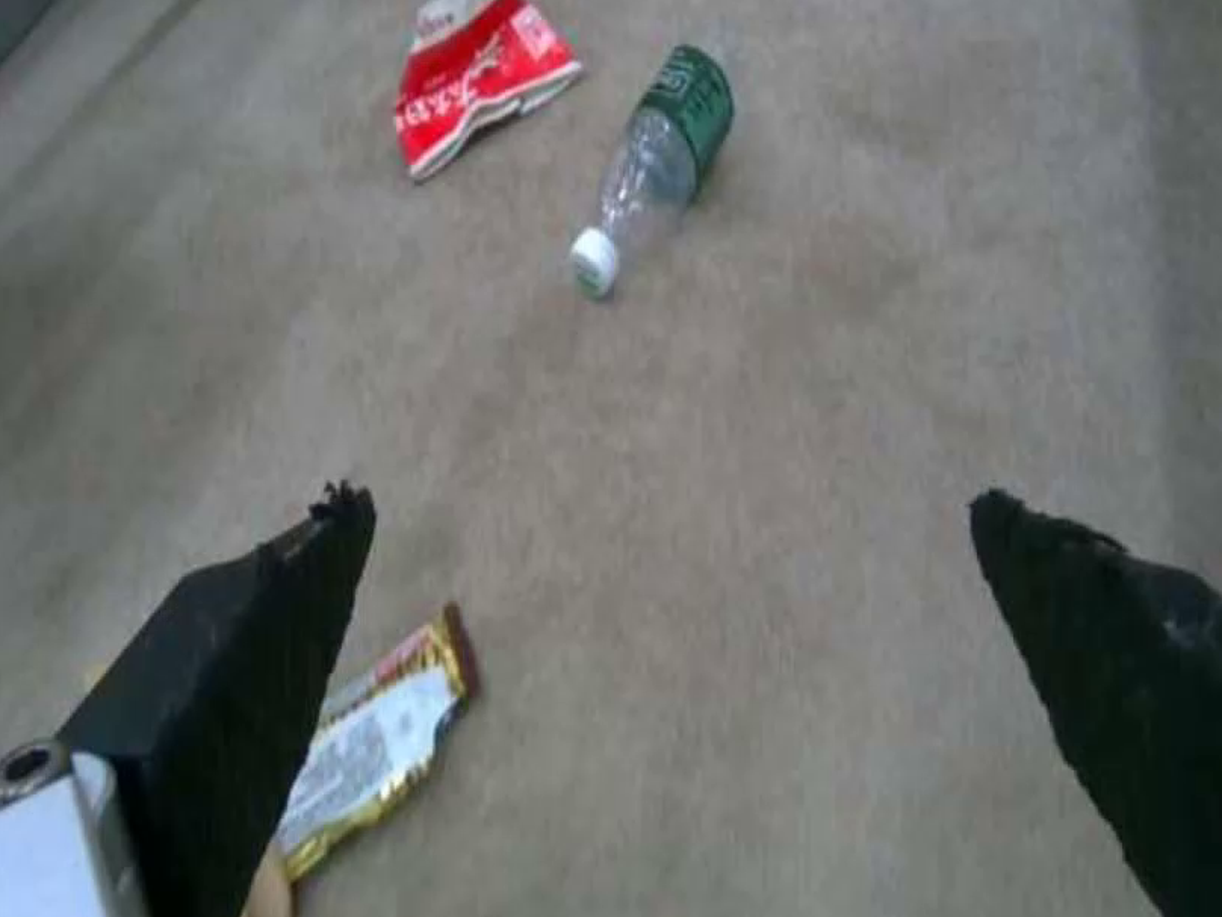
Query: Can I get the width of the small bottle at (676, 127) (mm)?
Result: I'd put it at 61 millimetres.
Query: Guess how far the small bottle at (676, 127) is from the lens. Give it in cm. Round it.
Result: The depth is 49 centimetres.
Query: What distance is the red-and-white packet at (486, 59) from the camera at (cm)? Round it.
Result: I'd estimate 63 centimetres.
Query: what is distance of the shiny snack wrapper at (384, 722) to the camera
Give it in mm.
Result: It's 369 millimetres away.
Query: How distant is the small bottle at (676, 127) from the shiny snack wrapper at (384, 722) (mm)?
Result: That's roughly 340 millimetres.
